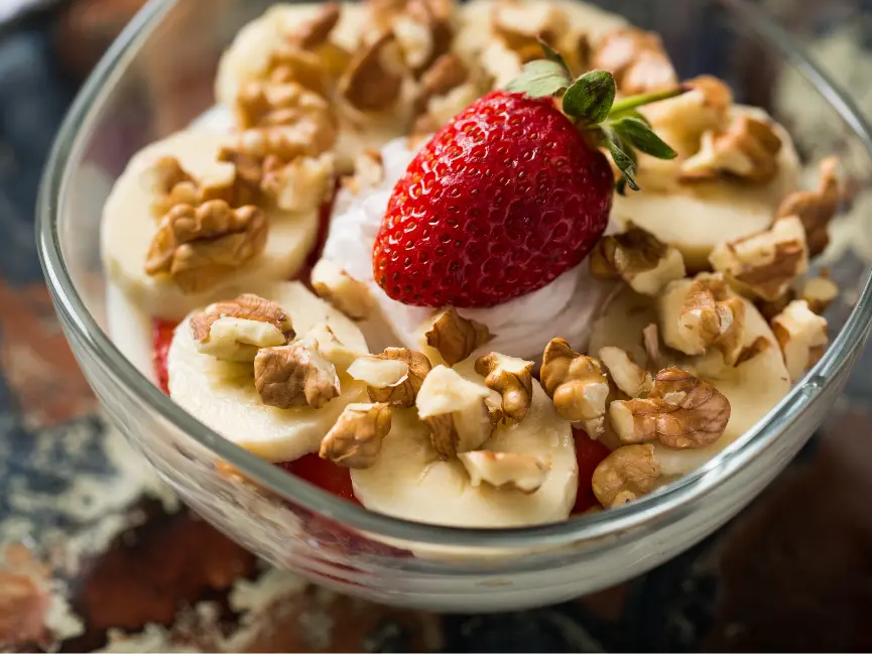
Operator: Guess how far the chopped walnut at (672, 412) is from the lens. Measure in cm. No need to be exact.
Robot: 26 cm.
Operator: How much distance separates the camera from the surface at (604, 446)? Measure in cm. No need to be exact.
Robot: 27 cm.
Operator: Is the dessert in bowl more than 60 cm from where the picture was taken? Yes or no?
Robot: No.
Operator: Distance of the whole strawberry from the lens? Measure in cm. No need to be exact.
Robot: 26 cm.
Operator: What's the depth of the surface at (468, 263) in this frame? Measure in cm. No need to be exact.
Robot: 27 cm.
